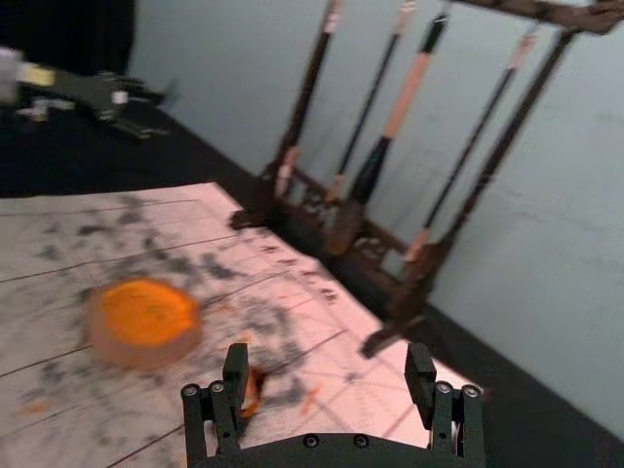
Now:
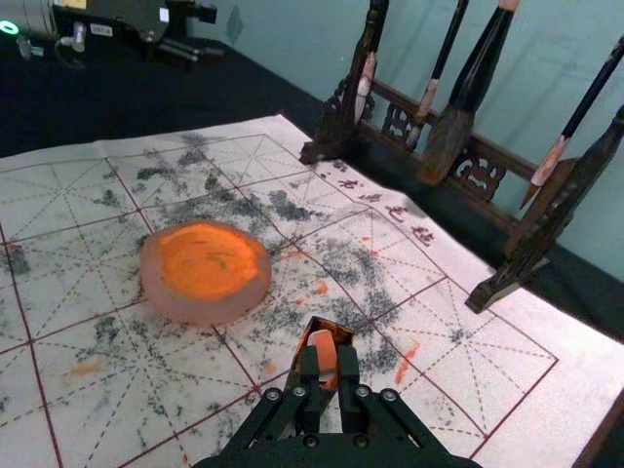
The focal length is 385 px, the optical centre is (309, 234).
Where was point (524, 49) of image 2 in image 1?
[406, 155]
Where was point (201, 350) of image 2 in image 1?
[139, 390]
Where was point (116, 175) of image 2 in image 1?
[56, 230]
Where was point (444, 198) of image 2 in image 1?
[347, 264]
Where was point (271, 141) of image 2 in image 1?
[204, 207]
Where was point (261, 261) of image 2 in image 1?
[193, 314]
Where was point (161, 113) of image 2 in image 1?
[100, 173]
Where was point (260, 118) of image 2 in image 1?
[195, 184]
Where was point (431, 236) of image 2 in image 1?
[335, 296]
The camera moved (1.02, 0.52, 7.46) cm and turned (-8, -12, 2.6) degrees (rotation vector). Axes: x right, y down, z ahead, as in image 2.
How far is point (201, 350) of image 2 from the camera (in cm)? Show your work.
Same point in image 1: (139, 390)
Lens distortion: small
With the camera's turn undone = (139, 390) rotated by (8, 12, -2.6) degrees = (239, 328)
Shift in x = 239 − 201 = 38 px
Pixels from centre = 239 − 309 = -70 px
Depth = (focal length × move right − pixels from centre × move ahead) ÷ shift = (385 × 1.02 − (-70) × 7.46) ÷ 38 = (392.7 − (-522.2)) ÷ 38 = 914.9 ÷ 38 = 24.1 cm
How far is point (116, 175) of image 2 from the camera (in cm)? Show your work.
Same point in image 1: (56, 230)
Lens distortion: small
With the camera's turn undone = (56, 230) rotated by (8, 12, -2.6) degrees = (156, 188)
Shift in x = 156 − 116 = 40 px
Pixels from centre = 156 − 309 = -153 px
Depth = (focal length × move right − pixels from centre × move ahead) ÷ shift = (385 × 1.02 − (-153) × 7.46) ÷ 40 = (392.7 − (-1141.38)) ÷ 40 = 1534.08 ÷ 40 = 38.4 cm
